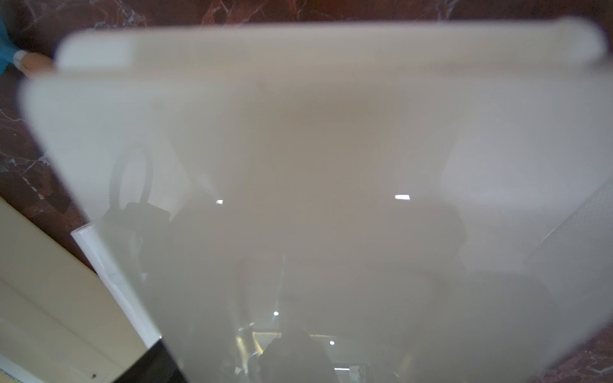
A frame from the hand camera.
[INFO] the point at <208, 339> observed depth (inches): 3.2
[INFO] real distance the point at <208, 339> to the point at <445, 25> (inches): 8.9
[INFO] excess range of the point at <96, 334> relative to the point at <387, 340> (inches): 6.4
